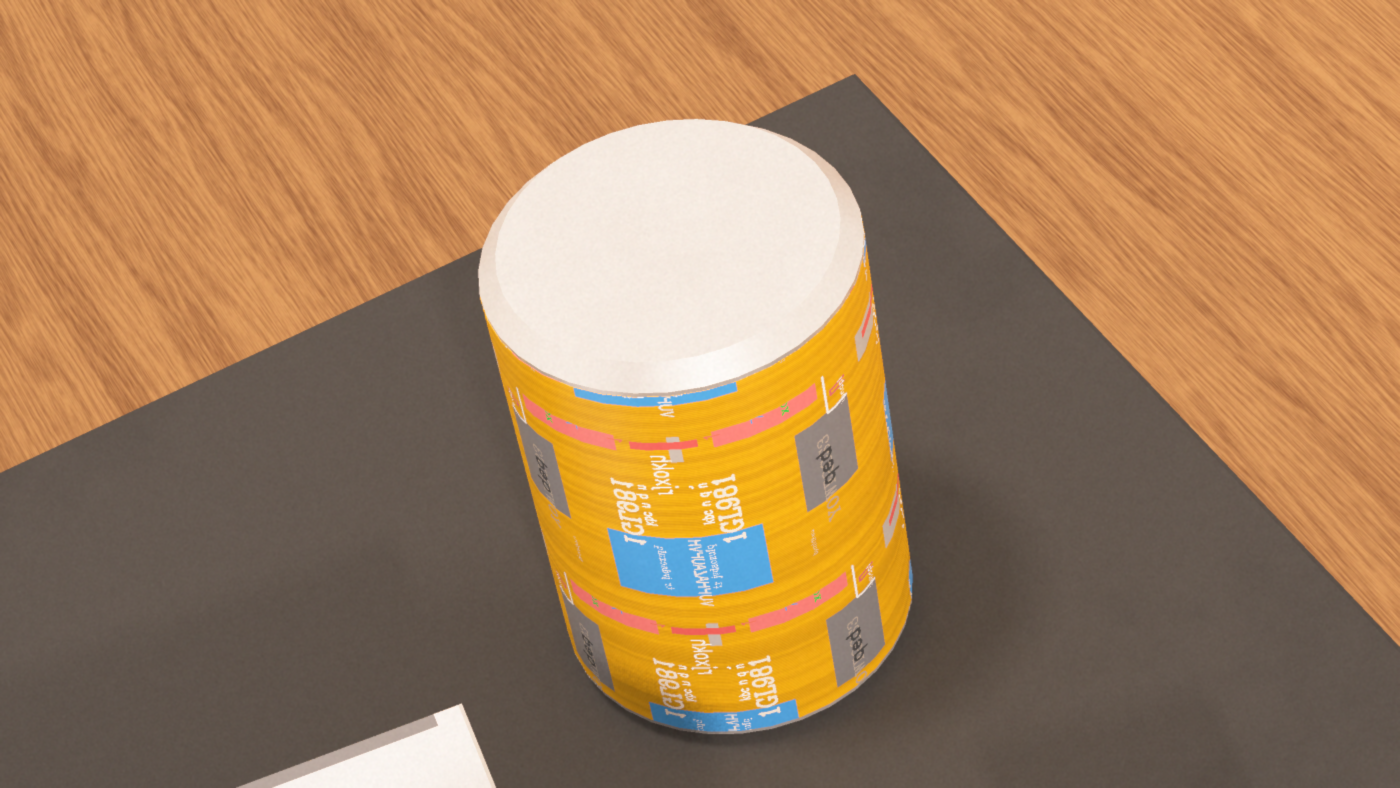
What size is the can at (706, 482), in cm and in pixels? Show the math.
True span ≈ 12.6 cm
Edges: (649, 124), (747, 732)
Span in pixels = √((747 - 649)² + (732 - 124)²) = 616 px
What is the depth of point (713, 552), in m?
0.621
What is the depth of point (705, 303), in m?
0.598
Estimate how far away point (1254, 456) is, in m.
1.937
